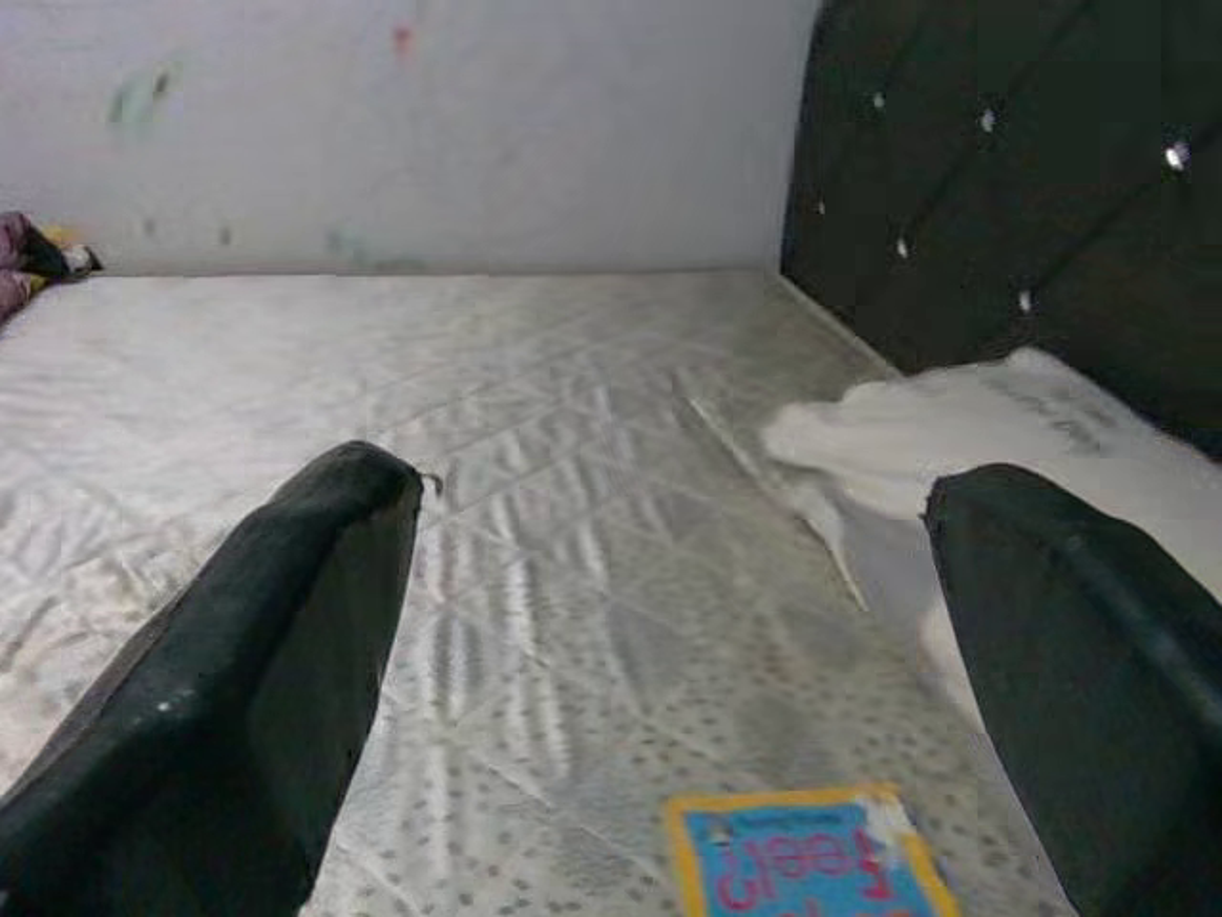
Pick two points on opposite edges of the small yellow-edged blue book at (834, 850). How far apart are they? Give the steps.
Real span ~ 16.3 cm
Endpoints: (669, 850), (928, 850)
Span in pixels = 928 - 669 = 259 px
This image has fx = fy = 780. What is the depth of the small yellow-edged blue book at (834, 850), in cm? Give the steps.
Distance = focal length * real span / span in pixels = 780 * 16.3 / 259 = 49.1 cm
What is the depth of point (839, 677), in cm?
60.7
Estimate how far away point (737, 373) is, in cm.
108.7
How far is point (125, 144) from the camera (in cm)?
124.9
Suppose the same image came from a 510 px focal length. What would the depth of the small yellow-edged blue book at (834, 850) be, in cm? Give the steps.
Distance = focal length * real span / span in pixels = 510 * 16.3 / 259 = 32.1 cm
